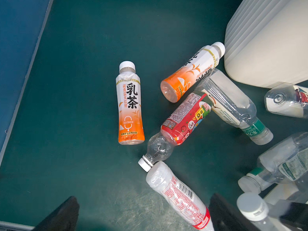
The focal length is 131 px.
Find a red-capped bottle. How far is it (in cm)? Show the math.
Location: (179, 197)
Opposite edges: (173, 208), (191, 190)
Apparent span = √((191 − 173)² + (208 − 190)²) = 25 px
Real span ≈ 5.2 cm
Depth = focal length × real span / apparent span = 131 × 5.2 / 25 = 27.2 cm
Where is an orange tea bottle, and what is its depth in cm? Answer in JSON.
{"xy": [130, 105], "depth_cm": 29.1}
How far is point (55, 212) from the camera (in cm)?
7.6
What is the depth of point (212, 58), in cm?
31.8
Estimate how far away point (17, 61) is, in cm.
32.9
